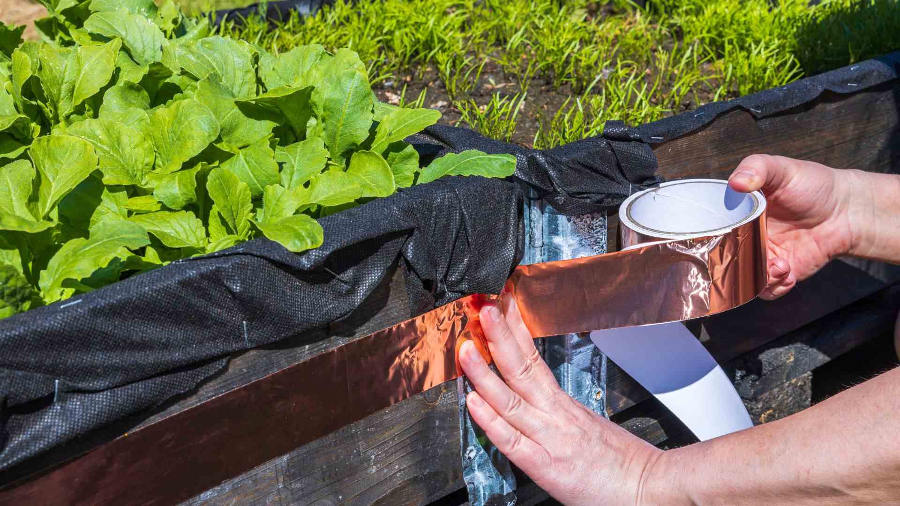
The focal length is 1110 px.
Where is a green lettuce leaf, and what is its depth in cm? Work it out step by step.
Location: (89, 255)
Edge pixels: (40, 286), (139, 225)
Span in the image = √((139 − 40)² + (286 − 225)²) = 116 px
True span ≈ 8.0 cm
Depth = focal length × true span ÷ span in the image = 1110 × 8.0 ÷ 116 = 76.6 cm
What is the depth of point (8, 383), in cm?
70.4
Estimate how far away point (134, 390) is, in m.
0.746
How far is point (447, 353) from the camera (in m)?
0.892
